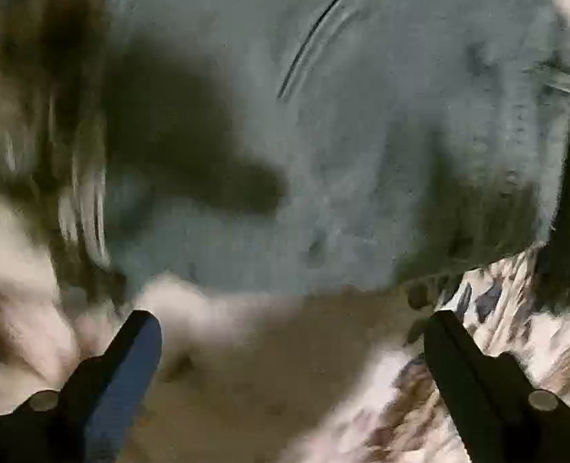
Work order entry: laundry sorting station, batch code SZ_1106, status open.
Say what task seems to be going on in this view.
Probably picking up or arranging a garment
depth from camera for pixel (x=38, y=189)
I need it in cm.
~12.4 centimeters
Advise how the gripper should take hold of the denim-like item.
Pinch a fold or edge gently, then lift slowly
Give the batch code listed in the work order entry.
SZ_1106
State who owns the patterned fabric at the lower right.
Can't tell from the photo
